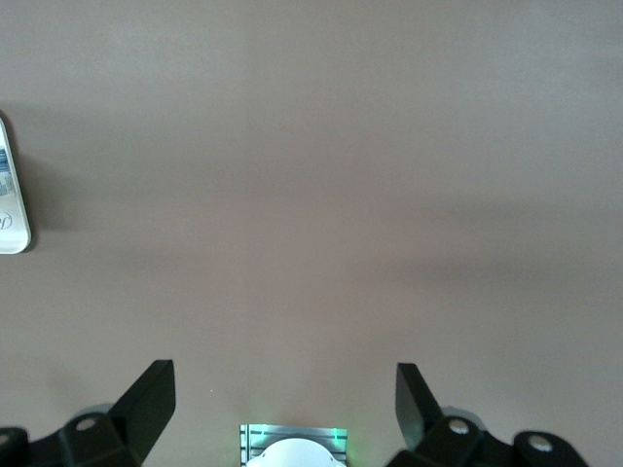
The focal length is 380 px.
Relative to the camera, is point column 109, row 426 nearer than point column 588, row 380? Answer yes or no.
yes
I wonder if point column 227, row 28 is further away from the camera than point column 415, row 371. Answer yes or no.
yes
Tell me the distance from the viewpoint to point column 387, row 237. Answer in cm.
56.5
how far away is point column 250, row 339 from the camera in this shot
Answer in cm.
62.7
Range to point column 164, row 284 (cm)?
59.9
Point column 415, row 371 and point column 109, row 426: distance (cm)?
10.0
